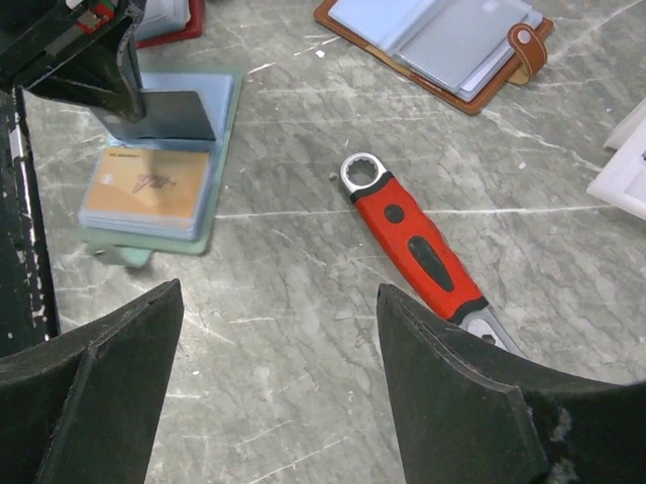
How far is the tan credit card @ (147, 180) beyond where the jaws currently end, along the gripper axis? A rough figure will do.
Roughly 16 cm.
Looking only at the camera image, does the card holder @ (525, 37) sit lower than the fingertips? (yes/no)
No.
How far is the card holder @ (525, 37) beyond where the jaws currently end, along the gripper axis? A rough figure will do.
Roughly 22 cm.
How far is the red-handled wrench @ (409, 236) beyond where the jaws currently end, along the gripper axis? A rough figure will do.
Roughly 10 cm.
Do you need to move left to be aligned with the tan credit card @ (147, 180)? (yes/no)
yes
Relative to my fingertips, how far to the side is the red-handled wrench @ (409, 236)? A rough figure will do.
8 cm to the right, approximately.
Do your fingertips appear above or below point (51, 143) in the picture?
The fingertips appear below point (51, 143) in the picture.
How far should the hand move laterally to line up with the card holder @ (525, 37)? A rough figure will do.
About 16 cm to the right, I think.
